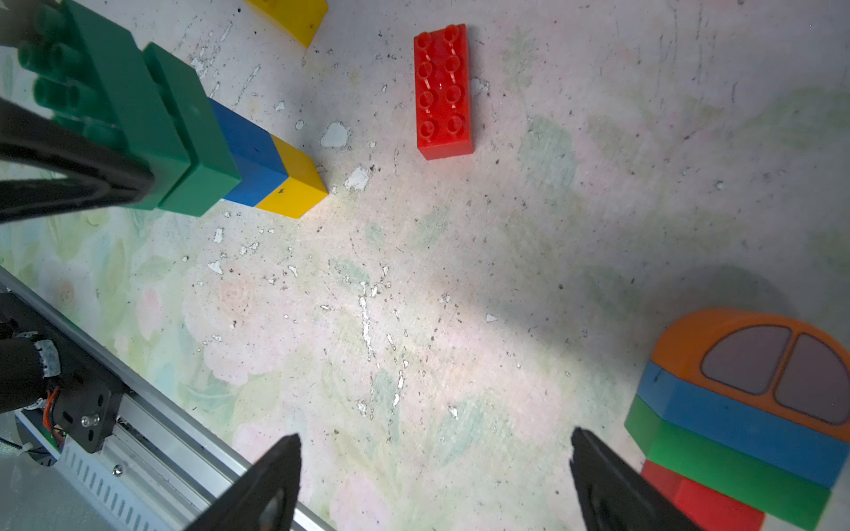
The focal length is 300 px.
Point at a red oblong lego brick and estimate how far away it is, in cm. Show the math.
Position in the image: (441, 48)
Opposite edges: (416, 93), (469, 91)
Span in pixels = √((469 - 416)² + (93 - 91)²) = 53 px
Real span ≈ 3.1 cm
Depth = focal length × real span / span in pixels = 300 × 3.1 / 53 = 17.5 cm
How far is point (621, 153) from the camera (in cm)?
16.7
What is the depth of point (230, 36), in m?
0.242
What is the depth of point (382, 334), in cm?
20.7
